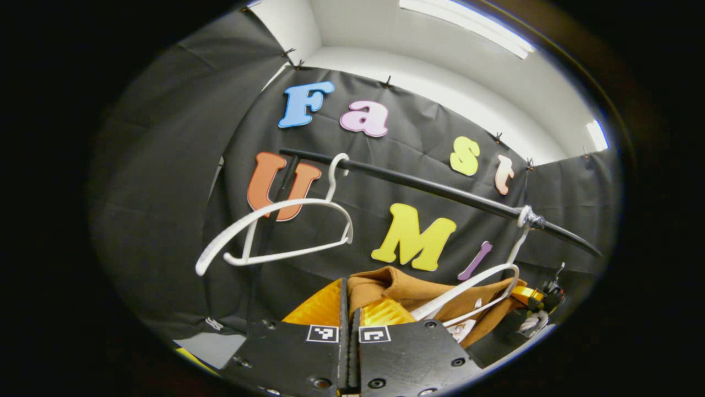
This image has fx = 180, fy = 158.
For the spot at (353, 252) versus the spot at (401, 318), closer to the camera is the spot at (401, 318).
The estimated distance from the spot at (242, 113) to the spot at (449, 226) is 110 centimetres.
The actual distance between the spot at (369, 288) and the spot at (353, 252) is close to 58 centimetres.
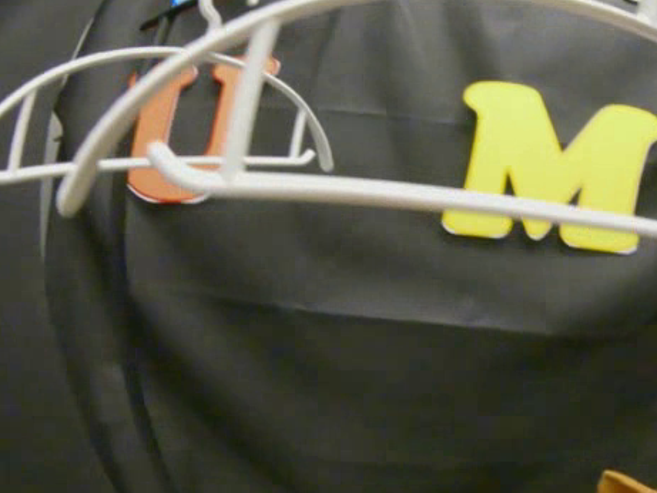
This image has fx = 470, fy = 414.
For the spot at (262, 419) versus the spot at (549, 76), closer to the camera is the spot at (549, 76).
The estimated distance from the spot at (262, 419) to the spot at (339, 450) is 16 centimetres.
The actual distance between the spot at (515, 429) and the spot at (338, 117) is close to 68 centimetres.
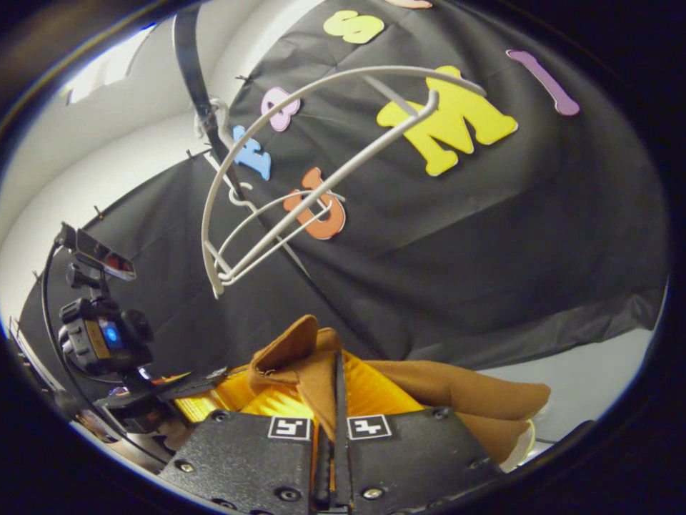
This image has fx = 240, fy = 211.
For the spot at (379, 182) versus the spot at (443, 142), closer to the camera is the spot at (443, 142).
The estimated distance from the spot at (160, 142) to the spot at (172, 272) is 152 centimetres.
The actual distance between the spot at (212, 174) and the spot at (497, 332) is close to 154 centimetres.
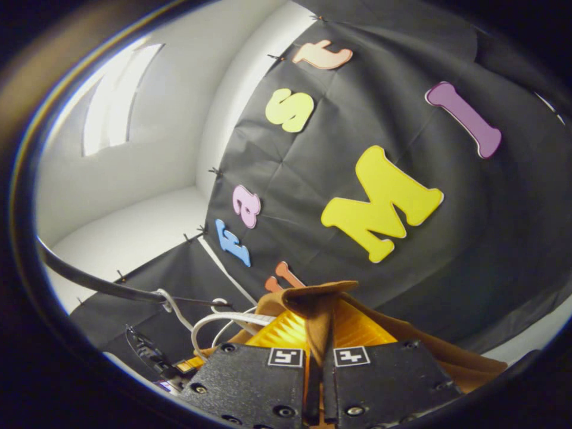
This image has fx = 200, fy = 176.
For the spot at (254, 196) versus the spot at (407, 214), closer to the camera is the spot at (407, 214).
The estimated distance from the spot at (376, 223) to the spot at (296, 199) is 32 centimetres.
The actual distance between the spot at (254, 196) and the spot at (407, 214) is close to 68 centimetres.
